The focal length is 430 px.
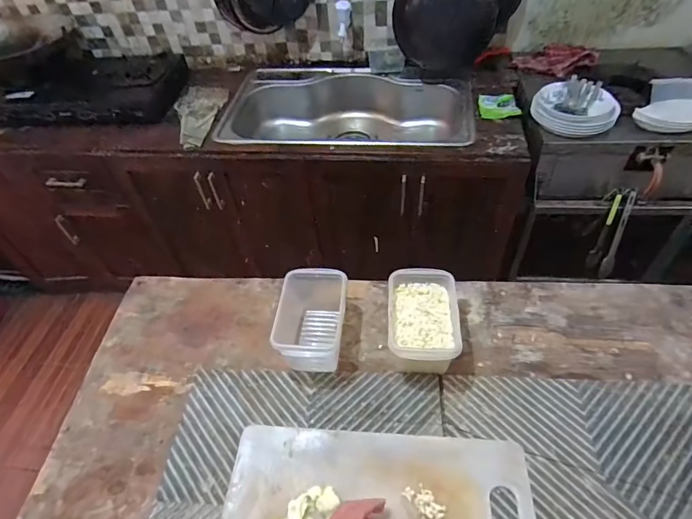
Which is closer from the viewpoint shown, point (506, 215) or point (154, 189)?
point (506, 215)

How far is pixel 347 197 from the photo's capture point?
4.890 feet

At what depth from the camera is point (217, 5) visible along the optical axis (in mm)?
1549

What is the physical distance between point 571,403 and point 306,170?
1.08m

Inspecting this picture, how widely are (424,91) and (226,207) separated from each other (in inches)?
33.04

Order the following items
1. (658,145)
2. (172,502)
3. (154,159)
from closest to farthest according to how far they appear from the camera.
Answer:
(172,502), (658,145), (154,159)

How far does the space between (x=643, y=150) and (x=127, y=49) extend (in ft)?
6.24

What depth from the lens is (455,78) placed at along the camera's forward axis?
148.6 cm

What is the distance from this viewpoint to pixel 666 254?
4.539 ft

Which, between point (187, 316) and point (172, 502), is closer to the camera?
point (172, 502)

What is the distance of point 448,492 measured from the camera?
556 mm

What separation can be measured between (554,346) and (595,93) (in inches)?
34.23

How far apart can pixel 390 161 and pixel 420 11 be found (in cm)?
50.4

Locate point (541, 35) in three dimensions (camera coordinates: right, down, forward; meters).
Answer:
(0.688, -0.791, 1.498)

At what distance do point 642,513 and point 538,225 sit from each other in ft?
3.76

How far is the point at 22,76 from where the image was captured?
5.046 ft

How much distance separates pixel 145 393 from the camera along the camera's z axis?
70.3 cm

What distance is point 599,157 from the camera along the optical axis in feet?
4.00

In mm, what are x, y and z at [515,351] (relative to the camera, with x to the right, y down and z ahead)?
(277, 150, 696)

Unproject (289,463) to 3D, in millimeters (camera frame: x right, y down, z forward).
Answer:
(-80, 287, 597)

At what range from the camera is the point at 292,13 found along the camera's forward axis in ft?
5.01

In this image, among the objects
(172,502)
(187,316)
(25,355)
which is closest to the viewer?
(172,502)

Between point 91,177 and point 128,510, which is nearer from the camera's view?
point 128,510
